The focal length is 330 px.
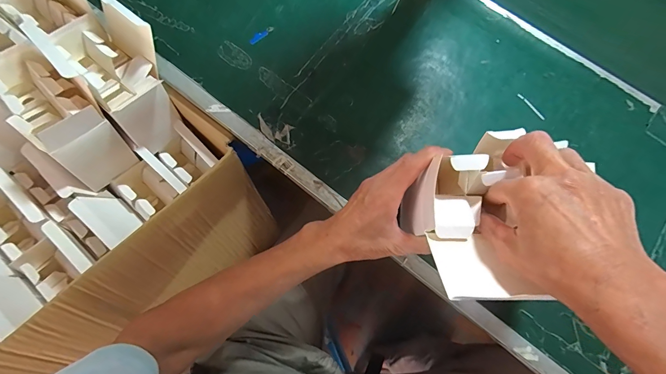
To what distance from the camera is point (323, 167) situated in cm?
44.8

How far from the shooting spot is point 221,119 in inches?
18.35

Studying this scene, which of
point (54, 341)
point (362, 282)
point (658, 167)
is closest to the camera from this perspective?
point (54, 341)

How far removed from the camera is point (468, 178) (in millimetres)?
328

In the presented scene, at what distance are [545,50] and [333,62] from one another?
322 millimetres

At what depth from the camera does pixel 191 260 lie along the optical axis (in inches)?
19.39

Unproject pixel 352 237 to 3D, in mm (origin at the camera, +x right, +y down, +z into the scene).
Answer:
(21, 53, 351)

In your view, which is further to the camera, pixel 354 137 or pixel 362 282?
pixel 362 282

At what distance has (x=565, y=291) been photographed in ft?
0.71

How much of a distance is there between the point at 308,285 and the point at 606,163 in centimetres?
48.6

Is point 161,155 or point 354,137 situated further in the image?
point 161,155

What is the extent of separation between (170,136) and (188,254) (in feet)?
0.66

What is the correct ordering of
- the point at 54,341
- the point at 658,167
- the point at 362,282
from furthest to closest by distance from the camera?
the point at 362,282 → the point at 658,167 → the point at 54,341

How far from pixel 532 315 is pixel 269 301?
1.033ft

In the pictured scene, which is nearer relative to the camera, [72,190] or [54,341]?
[54,341]

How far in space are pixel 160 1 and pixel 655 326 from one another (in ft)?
2.23

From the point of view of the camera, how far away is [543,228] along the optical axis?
230mm

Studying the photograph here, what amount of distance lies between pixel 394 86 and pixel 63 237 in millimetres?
523

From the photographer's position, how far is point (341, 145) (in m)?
0.46

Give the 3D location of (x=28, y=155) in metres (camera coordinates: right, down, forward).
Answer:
(-0.434, -0.044, 0.475)

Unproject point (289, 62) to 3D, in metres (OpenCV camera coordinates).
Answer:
(-0.065, -0.185, 0.495)

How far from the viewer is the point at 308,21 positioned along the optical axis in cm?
51.5

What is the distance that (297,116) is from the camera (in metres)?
0.47
